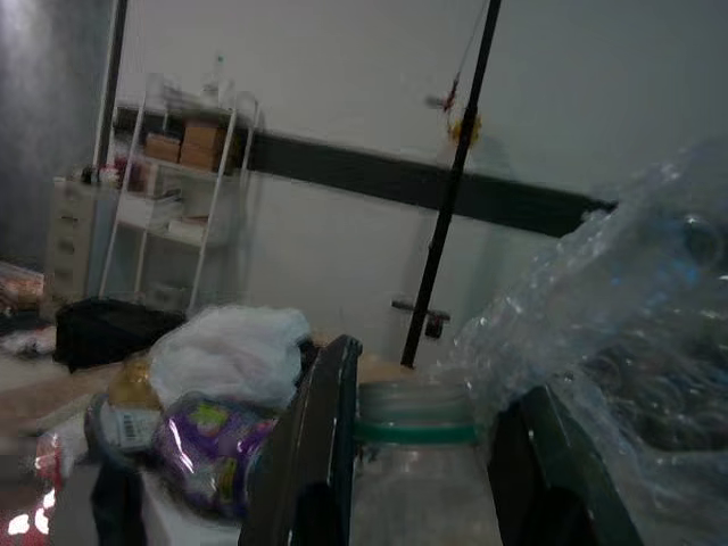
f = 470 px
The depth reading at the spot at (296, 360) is 0.576 metres.
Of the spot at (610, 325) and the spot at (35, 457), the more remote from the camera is the spot at (35, 457).
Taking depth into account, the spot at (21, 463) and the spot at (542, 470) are 0.472 metres apart.
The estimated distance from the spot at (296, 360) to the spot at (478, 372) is 0.510 metres.
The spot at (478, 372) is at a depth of 0.087 metres.
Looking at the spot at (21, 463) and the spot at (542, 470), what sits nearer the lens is the spot at (542, 470).
